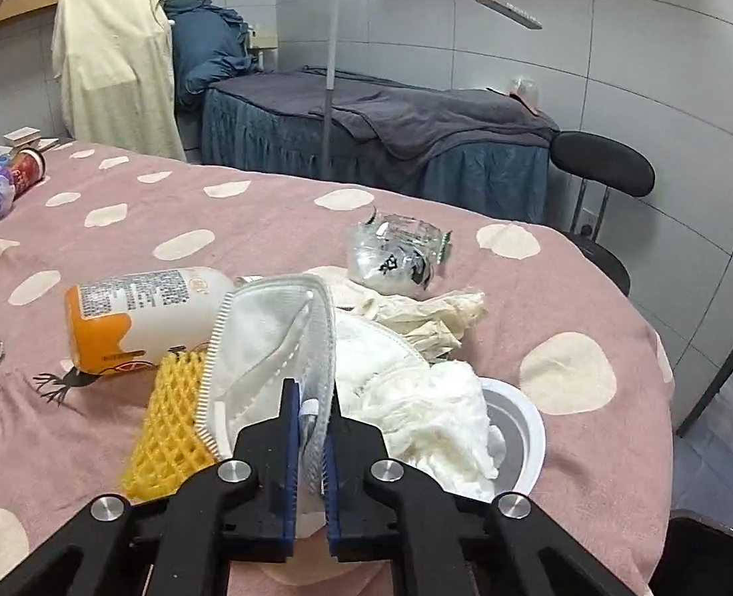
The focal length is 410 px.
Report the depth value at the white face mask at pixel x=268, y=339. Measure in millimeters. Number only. 150
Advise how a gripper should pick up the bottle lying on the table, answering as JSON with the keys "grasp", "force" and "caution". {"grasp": "close the fingers across the middle of its body", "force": "gentle but firm", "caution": "it is on its side and may roll"}
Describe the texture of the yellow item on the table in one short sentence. It has a net-like, open mesh texture.
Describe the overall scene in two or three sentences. A black two-fingered gripper is holding a white face mask over a table covered with a spotted pink cloth. Around it are a bottle lying on its side, yellow foam netting, crumpled white material and a clear crinkled wrapper. Behind the table are a bed with dark blue covers, a black chair and a tiled wall.
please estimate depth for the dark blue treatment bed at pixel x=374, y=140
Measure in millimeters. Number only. 825
